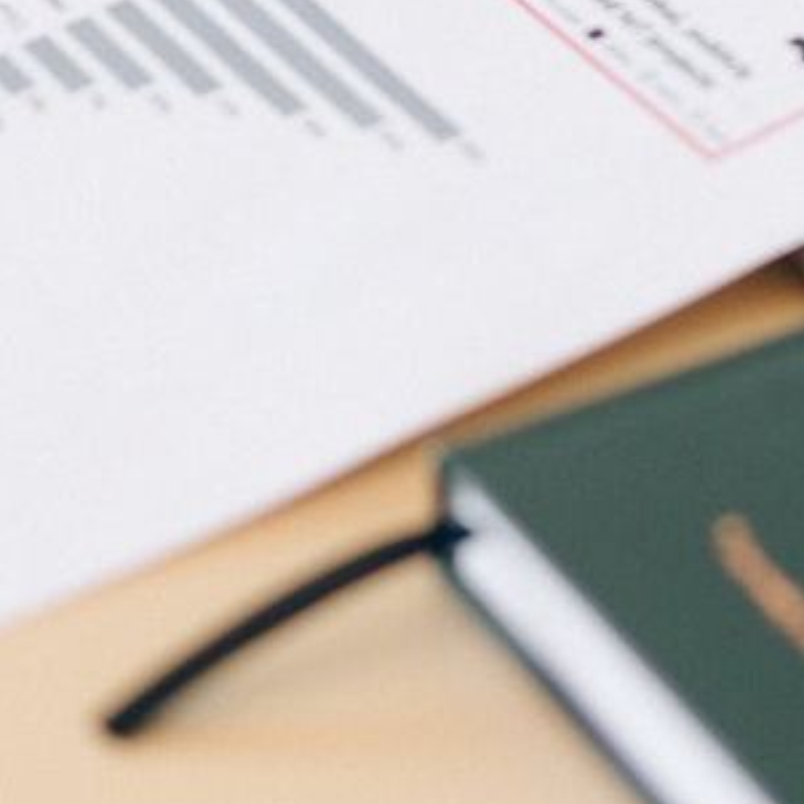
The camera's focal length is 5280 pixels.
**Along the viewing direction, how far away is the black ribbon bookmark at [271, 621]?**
About 65.8 centimeters.

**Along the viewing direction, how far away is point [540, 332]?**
About 69.1 centimeters.

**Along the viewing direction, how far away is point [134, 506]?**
About 67.1 centimeters.

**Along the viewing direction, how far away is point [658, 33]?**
About 73.1 centimeters.

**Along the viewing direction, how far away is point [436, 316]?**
About 69.2 centimeters.

